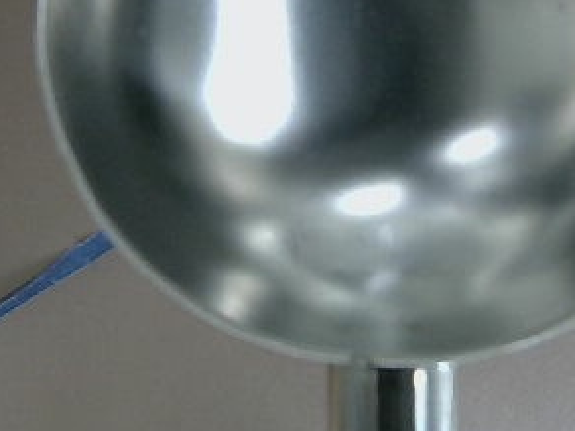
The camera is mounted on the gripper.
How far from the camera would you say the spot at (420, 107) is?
Its depth is about 135 millimetres.
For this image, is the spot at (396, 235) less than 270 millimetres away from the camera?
Yes.
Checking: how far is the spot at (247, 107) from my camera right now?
I'd say 135 millimetres.
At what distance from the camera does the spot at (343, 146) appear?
It's roughly 134 millimetres from the lens.
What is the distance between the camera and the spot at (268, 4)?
It's roughly 137 millimetres from the lens.
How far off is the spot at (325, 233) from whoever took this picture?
The depth is 130 millimetres.
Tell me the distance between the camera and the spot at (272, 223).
Approximately 132 millimetres.
